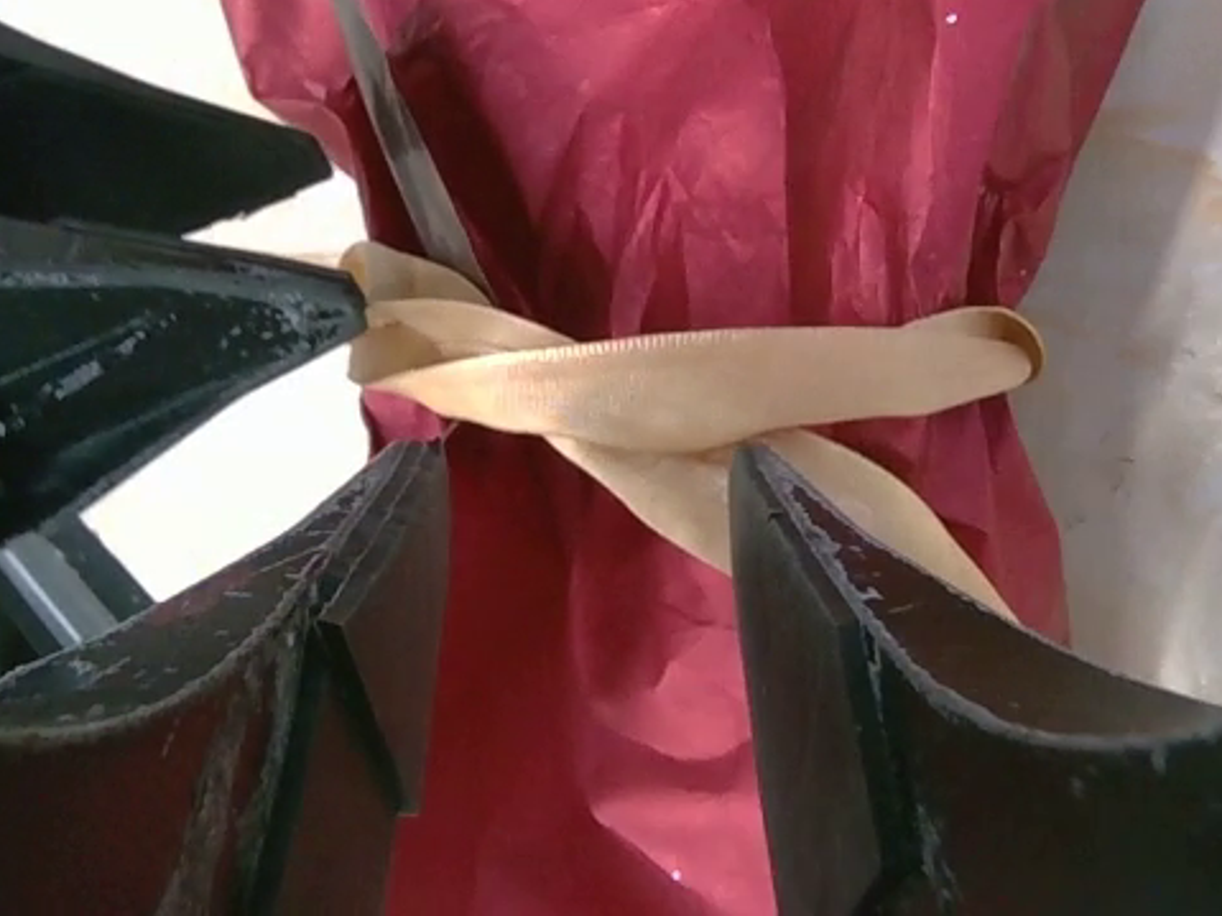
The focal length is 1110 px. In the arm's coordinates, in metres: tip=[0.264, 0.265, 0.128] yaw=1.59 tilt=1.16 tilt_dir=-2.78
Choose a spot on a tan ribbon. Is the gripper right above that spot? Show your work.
Tan ribbon: at (644, 404)
Spot straight below the gripper: (679, 467)
Error right in the picture ≈ -0.001 m
Error up in the picture ≈ 0.009 m
Picture right, in the arm's axes = (cos(yaw), sin(yaw)) = (cos(1.59), sin(1.59)) = (-0.019, 1.000)
Picture up, in the arm's axes = (-sin(yaw), cos(yaw)) = (-1.000, -0.019)
Move = error right · picture right + error up · picture up = -0.001 · (-0.019, 1.000) + 0.009 · (-1.000, -0.019) = (-0.009, -0.001) m
Target = tip + move = (0.264, 0.265) + (-0.009, -0.001) = (0.255, 0.264) m
Distance to move = √((-0.009)² + (-0.001)²) = 0.009 m
Lined up (within 0.02 m)? 0.009 < 0.02, so yes
